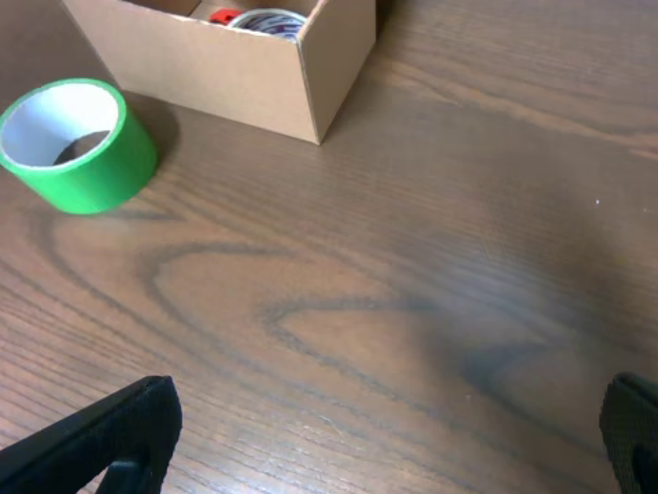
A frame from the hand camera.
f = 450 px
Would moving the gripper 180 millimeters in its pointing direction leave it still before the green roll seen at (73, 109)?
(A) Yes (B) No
(A) Yes
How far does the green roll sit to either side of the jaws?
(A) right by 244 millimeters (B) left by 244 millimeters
(B) left by 244 millimeters
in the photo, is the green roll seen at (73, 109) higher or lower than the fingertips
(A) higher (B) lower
(A) higher
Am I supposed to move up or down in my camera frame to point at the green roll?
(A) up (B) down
(A) up
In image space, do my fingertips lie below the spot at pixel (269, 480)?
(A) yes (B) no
(B) no
